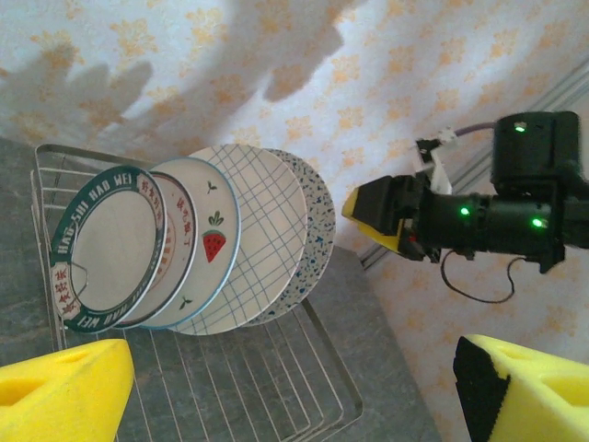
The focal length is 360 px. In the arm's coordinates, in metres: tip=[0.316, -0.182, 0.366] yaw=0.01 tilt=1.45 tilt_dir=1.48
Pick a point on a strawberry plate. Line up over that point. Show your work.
Strawberry plate: at (210, 241)
Going straight down, the gripper lands: below the picture
Gap right in the picture ≈ 0.030 m
Gap up in the picture ≈ 0.266 m
Picture right, in the arm's axes = (cos(yaw), sin(yaw)) = (cos(0.01), sin(0.01)) = (1.000, 0.010)
Picture up, in the arm's axes = (-sin(yaw), cos(yaw)) = (-0.010, 1.000)
Move = gap right · picture right + gap up · picture up = 0.030 · (1.000, 0.010) + 0.266 · (-0.010, 1.000) = (0.027, 0.266) m
Target = tip + move = (0.316, -0.182) + (0.027, 0.266) = (0.343, 0.084) m
Distance to move = √(0.027² + 0.266²) = 0.267 m
Lined up before the move (within 0.02 m)? 0.267 ≥ 0.02, so no
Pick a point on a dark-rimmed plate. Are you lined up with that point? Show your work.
Dark-rimmed plate: at (106, 250)
Going straight down, the gripper lands: below the picture
Gap right in the picture ≈ -0.060 m
Gap up in the picture ≈ 0.246 m
Picture right, in the arm's axes = (cos(yaw), sin(yaw)) = (cos(0.01), sin(0.01)) = (1.000, 0.010)
Picture up, in the arm's axes = (-sin(yaw), cos(yaw)) = (-0.010, 1.000)
Move = gap right · picture right + gap up · picture up = -0.060 · (1.000, 0.010) + 0.246 · (-0.010, 1.000) = (-0.062, 0.245) m
Target = tip + move = (0.316, -0.182) + (-0.062, 0.245) = (0.254, 0.063) m
Distance to move = √((-0.062)² + 0.245²) = 0.253 m
Lined up (within 0.02 m)? 0.253 ≥ 0.02, so no
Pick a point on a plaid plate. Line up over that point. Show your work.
Plaid plate: at (268, 222)
Going straight down, the gripper lands: below the picture
Gap right in the picture ≈ 0.081 m
Gap up in the picture ≈ 0.308 m
Picture right, in the arm's axes = (cos(yaw), sin(yaw)) = (cos(0.01), sin(0.01)) = (1.000, 0.010)
Picture up, in the arm's axes = (-sin(yaw), cos(yaw)) = (-0.010, 1.000)
Move = gap right · picture right + gap up · picture up = 0.081 · (1.000, 0.010) + 0.308 · (-0.010, 1.000) = (0.078, 0.309) m
Target = tip + move = (0.316, -0.182) + (0.078, 0.309) = (0.394, 0.127) m
Distance to move = √(0.078² + 0.309²) = 0.319 m
Lined up before the move (within 0.02 m)? 0.319 ≥ 0.02, so no
